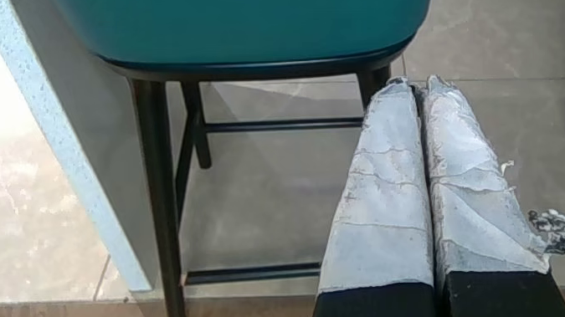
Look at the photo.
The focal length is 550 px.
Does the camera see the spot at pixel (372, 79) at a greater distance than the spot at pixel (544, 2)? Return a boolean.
false

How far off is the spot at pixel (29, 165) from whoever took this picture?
roughly 49.7 inches

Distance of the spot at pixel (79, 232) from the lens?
roughly 44.1 inches

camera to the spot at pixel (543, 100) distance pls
roughly 48.9 inches

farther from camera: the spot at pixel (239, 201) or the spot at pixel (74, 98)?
the spot at pixel (239, 201)

